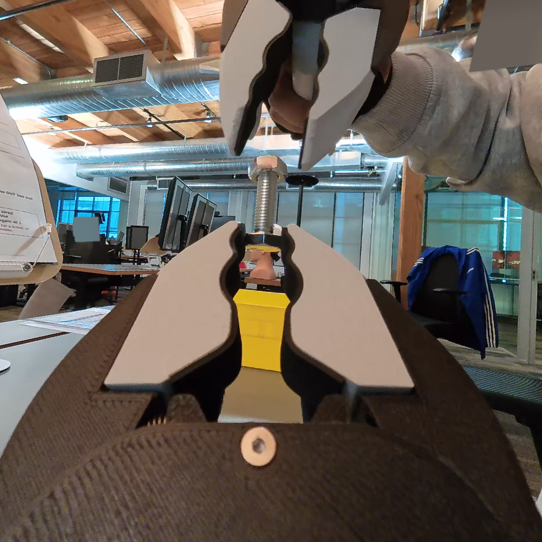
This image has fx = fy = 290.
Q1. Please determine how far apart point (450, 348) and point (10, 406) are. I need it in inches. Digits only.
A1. 163

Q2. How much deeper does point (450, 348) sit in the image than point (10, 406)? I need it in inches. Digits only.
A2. 130

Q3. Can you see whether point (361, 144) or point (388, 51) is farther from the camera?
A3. point (361, 144)

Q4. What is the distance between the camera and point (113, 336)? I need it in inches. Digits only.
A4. 3

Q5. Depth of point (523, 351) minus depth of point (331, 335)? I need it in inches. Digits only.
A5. 125

